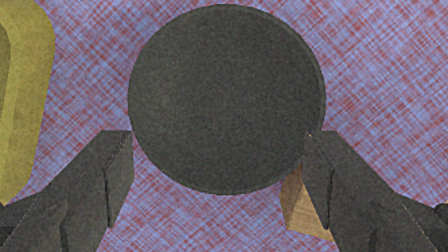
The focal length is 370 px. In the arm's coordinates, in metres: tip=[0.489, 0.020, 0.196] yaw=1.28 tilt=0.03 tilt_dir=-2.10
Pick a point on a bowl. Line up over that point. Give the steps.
Bowl: at (225, 99)
Where the gripper would land: (222, 84)
Offset right in the image: about 0.002 m
Offset up in the image: about -0.010 m
Image right, in the arm's axes = (cos(yaw), sin(yaw)) = (cos(1.28), sin(1.28)) = (0.287, 0.958)
Image up, in the arm's axes = (-sin(yaw), cos(yaw)) = (-0.958, 0.287)
Move = offset right * image right + offset up * image up = 0.002 * (0.287, 0.958) + (-0.010) * (-0.958, 0.287) = (0.010, -0.001) m
Goal = tip + move = (0.489, 0.020) + (0.010, -0.001) = (0.499, 0.019) m
Length of the move = sqrt(0.010^2 + (-0.001)^2) = 0.010 m
Lined up before the move (within 0.02 m)? 0.010 < 0.02, so yes
